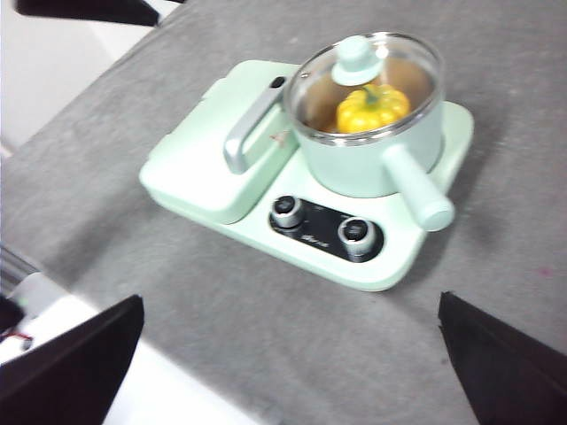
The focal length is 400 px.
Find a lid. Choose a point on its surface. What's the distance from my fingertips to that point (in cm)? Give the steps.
Where the fingertips would meet: pixel (293, 307), depth ≈ 12.3 cm
Lid: pixel (365, 95), depth ≈ 43.9 cm
Forward = object depth - fingertip depth = 43.9 - 12.3 = 31.6 cm
Right of the fingertips ≈ 8.1 cm
Down from the fingertips ≈ -15.7 cm
Distance = √(forward² + right² + down²) = √(31.6² + 8.1² + (-15.7)²) = 36.2 cm
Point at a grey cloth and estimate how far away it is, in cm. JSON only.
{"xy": [302, 349], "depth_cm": 40.4}
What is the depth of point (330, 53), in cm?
43.3
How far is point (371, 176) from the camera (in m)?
0.394
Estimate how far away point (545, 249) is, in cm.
39.5
